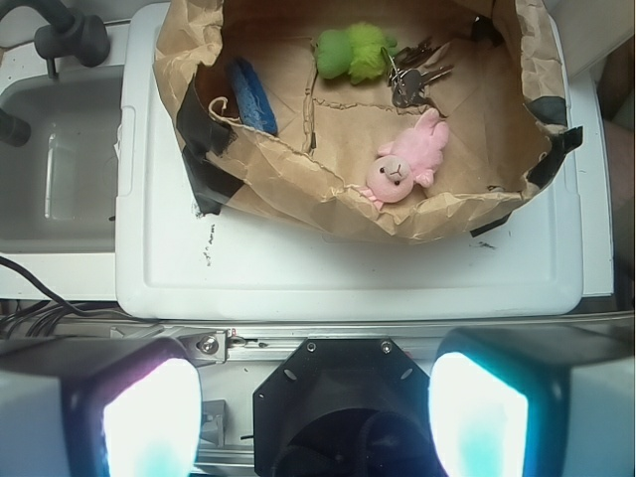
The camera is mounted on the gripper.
What's the distance from my viewpoint to the keys at (411, 76)? In inches, please. A rough figure will do. Use a full sentence.
Seen from the camera, the keys at (411, 76) lie at a depth of 11 inches.

What's the depth of pixel (315, 271) in this frame? In inches, please. A rough figure will do. Tell me briefly.
The depth at pixel (315, 271) is 11 inches.

what is distance of pixel (199, 62) to the camera
In inches, please. A rough figure will do. Use a full sentence.
Seen from the camera, pixel (199, 62) lies at a depth of 7 inches.

depth of pixel (148, 181)
In inches, please. A rough figure will do. Use a full sentence.
The distance between the camera and pixel (148, 181) comes out to 11 inches.

How much distance separates the camera from pixel (274, 229)? In inches, please. A rough figure will do. Tell me briefly.
Along the camera's viewing axis, pixel (274, 229) is 11 inches out.

